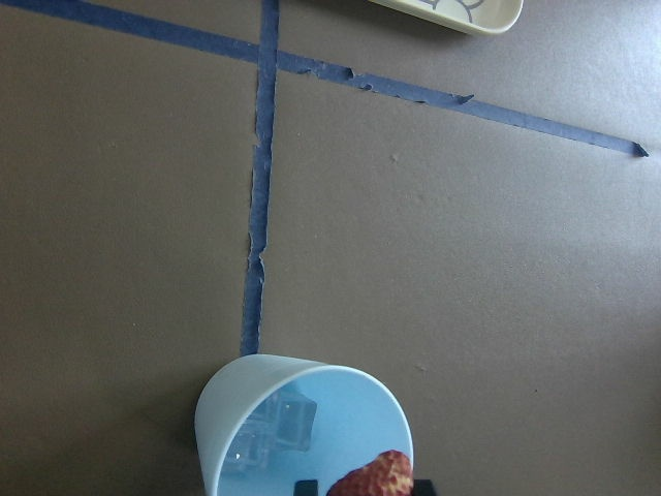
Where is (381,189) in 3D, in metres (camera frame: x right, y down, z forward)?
(0.029, -0.035, 0.274)

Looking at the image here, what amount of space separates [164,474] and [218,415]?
0.072 m

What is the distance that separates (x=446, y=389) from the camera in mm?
293

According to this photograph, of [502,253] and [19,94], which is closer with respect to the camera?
[19,94]

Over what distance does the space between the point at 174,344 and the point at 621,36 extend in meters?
0.395

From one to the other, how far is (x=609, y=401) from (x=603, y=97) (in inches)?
9.01

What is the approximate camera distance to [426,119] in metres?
0.289

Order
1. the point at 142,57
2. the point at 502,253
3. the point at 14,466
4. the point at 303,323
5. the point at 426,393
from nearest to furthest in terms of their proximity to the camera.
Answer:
the point at 14,466
the point at 142,57
the point at 303,323
the point at 426,393
the point at 502,253

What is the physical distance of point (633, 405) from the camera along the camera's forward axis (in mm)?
372

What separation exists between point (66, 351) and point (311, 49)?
189mm

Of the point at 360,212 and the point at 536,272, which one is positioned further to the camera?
the point at 536,272

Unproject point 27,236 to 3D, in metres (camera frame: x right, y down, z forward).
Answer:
(-0.126, -0.006, 0.199)

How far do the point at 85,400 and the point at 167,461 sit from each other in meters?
0.047

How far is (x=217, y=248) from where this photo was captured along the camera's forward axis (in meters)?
0.233

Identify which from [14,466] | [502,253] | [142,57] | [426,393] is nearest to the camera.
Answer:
[14,466]

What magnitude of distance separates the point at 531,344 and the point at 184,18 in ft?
0.938

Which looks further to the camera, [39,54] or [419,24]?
[419,24]

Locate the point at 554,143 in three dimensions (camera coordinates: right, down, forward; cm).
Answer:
(15.7, -7.6, 33.7)

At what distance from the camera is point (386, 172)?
276 millimetres

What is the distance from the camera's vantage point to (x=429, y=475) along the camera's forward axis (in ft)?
0.939

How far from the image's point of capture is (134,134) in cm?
21.7

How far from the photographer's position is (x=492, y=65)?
0.312 meters

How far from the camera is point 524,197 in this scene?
1.061ft
